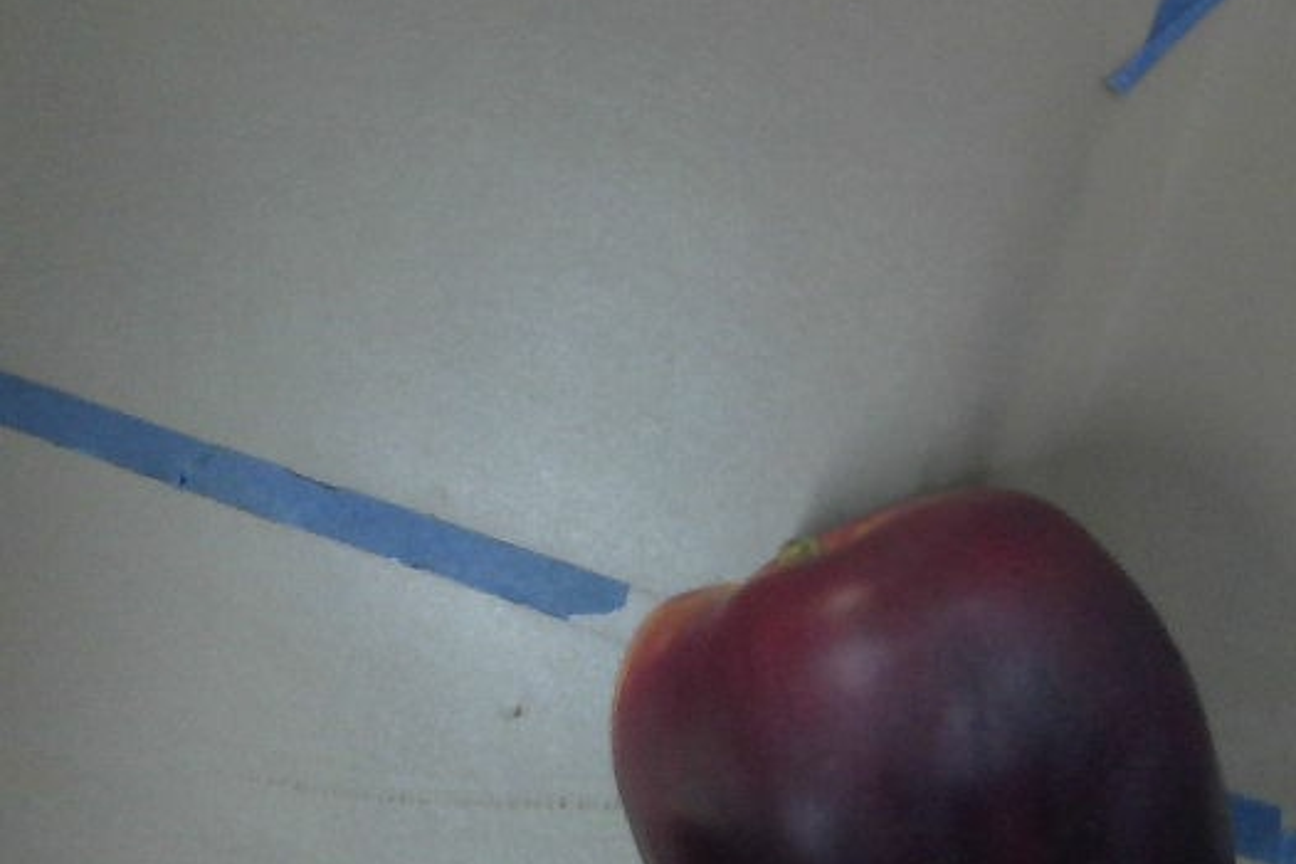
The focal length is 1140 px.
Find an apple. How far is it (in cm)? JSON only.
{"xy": [924, 801], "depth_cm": 12.0}
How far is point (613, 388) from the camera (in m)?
0.182
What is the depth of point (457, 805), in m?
0.203
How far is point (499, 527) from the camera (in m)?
0.190
